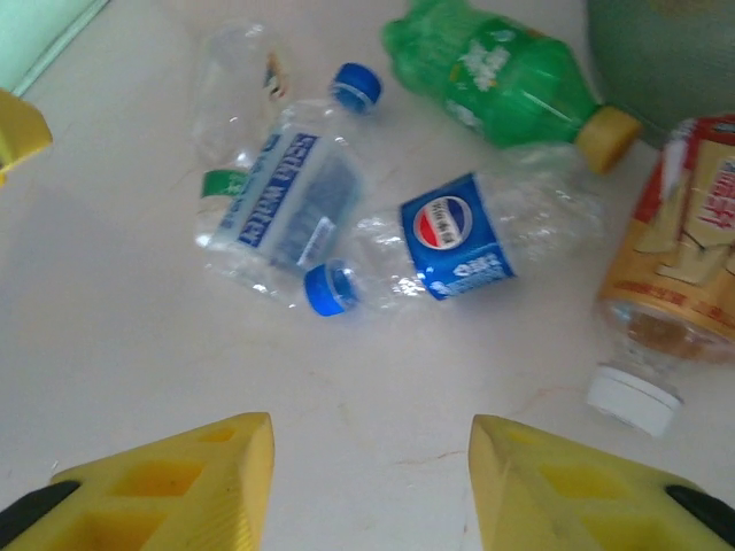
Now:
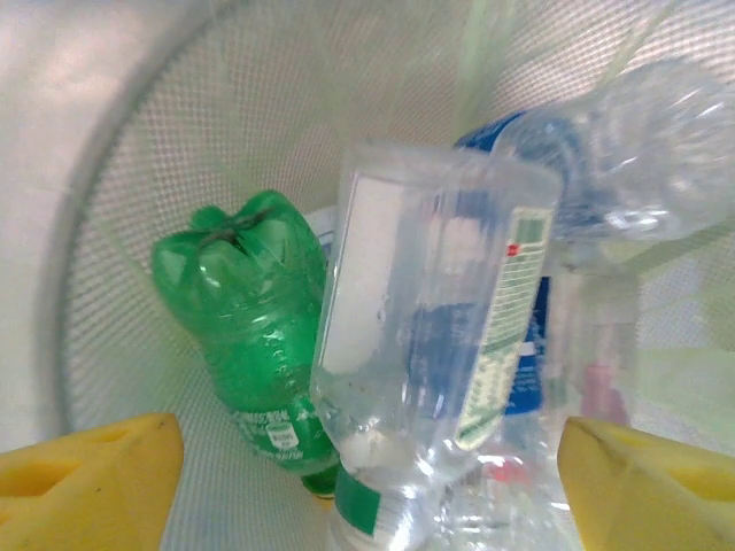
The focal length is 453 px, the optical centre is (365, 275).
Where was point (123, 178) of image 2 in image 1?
out of view
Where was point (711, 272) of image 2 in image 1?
out of view
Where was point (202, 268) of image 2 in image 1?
out of view
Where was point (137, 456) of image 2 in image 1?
on the gripper
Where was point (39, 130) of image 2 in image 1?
out of view
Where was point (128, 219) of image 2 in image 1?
out of view
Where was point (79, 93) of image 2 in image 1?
out of view
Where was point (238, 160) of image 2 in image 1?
out of view
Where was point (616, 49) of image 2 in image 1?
out of view
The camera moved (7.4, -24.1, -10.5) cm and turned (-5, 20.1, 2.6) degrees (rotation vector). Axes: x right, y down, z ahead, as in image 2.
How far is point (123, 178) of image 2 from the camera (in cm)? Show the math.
In image 1: out of view, so can't triangulate
Depth by eye ≈ 14.0 cm
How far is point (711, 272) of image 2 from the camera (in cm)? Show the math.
In image 1: out of view, so can't triangulate
Depth by eye ≈ 20.9 cm
